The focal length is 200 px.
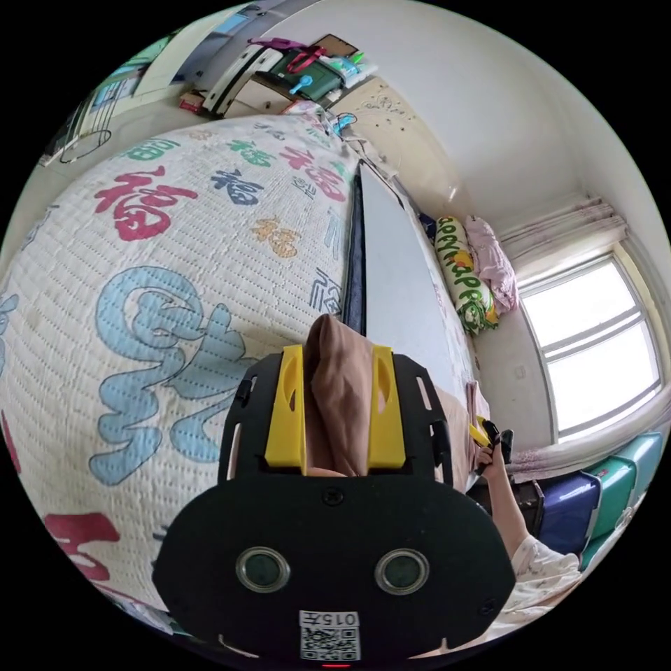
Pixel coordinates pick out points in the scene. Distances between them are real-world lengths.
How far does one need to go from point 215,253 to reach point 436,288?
2.680ft

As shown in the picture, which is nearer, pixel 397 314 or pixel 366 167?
pixel 397 314

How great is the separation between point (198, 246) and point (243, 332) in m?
0.09

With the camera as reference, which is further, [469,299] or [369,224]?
[469,299]

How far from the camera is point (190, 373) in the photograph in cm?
11.5

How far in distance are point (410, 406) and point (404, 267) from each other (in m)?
0.46

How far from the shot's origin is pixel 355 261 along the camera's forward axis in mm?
304

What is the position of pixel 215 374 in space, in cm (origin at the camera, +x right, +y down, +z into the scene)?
(-8.8, 2.8, 12.7)

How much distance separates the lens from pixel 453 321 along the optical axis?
0.85m

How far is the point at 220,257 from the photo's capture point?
0.15 meters

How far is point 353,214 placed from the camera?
380 millimetres

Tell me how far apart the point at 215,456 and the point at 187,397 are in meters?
0.05

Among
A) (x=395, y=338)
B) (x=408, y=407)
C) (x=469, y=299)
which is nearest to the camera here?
(x=408, y=407)

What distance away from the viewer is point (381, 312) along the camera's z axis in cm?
29.6

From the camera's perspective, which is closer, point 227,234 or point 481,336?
point 227,234

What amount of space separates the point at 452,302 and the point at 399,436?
4.183ft

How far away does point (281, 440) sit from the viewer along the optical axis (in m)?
0.07

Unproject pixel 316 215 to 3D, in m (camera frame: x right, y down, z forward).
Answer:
(-0.031, -0.194, 0.283)

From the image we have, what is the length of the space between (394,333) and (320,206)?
25.5 centimetres

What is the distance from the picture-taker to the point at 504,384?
104.9 cm

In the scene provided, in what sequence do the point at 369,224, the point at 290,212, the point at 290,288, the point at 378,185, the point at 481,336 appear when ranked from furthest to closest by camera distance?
1. the point at 481,336
2. the point at 378,185
3. the point at 369,224
4. the point at 290,212
5. the point at 290,288

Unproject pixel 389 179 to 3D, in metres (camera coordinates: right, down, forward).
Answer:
(0.359, -1.056, 1.058)

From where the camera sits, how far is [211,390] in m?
0.12
